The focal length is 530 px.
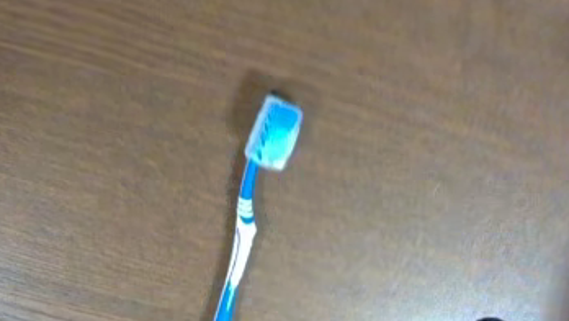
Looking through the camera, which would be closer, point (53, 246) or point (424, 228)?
point (53, 246)

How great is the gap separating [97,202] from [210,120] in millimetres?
82

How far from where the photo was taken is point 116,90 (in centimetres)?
29.4

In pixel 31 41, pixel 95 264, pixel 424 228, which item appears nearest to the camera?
pixel 31 41

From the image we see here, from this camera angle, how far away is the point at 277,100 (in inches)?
11.67

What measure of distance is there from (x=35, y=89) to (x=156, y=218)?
4.00 inches

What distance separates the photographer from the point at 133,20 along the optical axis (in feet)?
0.951

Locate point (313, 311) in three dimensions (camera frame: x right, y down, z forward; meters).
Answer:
(0.016, 0.092, 0.328)

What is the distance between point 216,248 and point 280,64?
0.373ft

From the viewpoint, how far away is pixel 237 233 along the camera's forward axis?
12.11 inches

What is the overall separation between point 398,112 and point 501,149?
6.6cm

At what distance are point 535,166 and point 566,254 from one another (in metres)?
0.059

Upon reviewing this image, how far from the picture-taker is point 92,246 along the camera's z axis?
0.306m

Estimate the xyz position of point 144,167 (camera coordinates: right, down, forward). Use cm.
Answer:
(-8.2, 0.4, 30.3)

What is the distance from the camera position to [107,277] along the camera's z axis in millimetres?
309

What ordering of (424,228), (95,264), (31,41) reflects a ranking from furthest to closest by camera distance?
(424,228) → (95,264) → (31,41)

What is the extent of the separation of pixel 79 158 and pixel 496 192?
0.809ft

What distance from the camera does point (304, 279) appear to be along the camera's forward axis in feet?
1.062

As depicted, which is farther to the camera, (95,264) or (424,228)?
(424,228)

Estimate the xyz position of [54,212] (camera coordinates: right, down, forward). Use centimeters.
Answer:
(-13.6, 3.0, 30.0)

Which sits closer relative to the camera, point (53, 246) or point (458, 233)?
point (53, 246)

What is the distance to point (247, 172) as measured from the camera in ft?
0.992

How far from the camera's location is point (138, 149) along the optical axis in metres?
0.301
